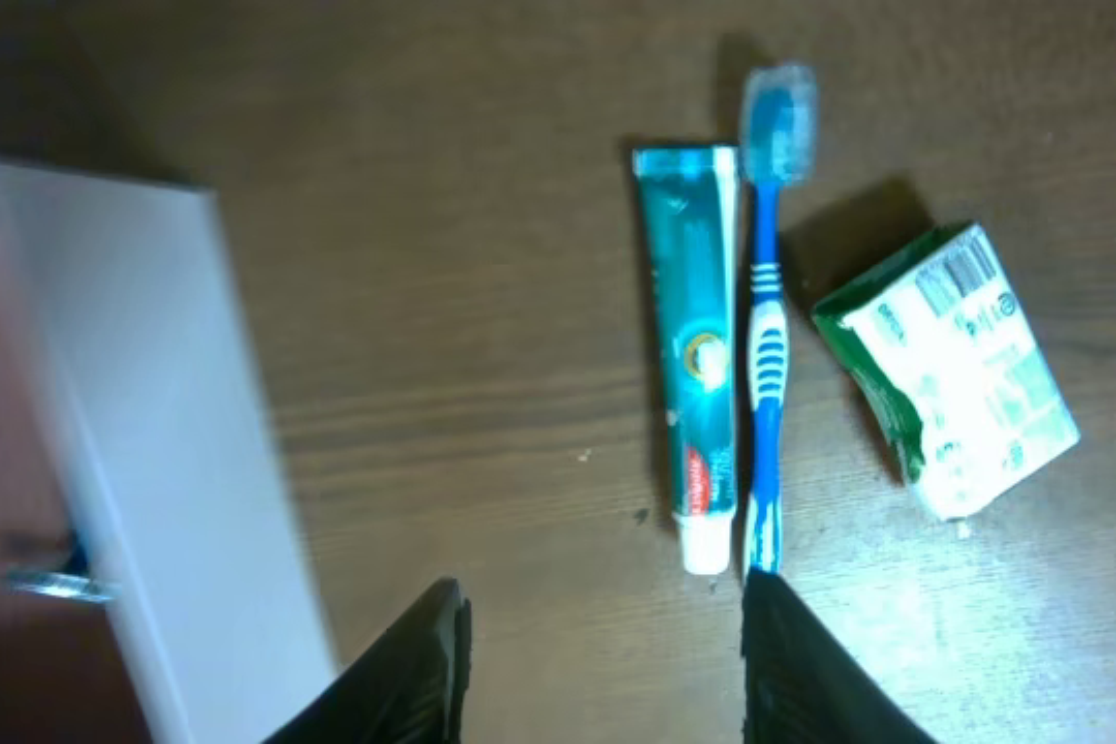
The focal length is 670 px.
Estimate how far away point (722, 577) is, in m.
0.257
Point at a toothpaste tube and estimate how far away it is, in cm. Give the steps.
Location: (683, 174)
Edges: (685, 147), (685, 567)
Size in the image = 567 − 147 = 420 px
Actual size ≈ 14.6 cm
Depth = focal length × actual size ÷ size in the image = 670 × 14.6 ÷ 420 = 23.3 cm
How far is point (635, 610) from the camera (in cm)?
25.9
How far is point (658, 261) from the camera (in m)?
0.224
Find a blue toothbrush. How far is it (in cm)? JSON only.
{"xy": [776, 114], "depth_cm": 21.0}
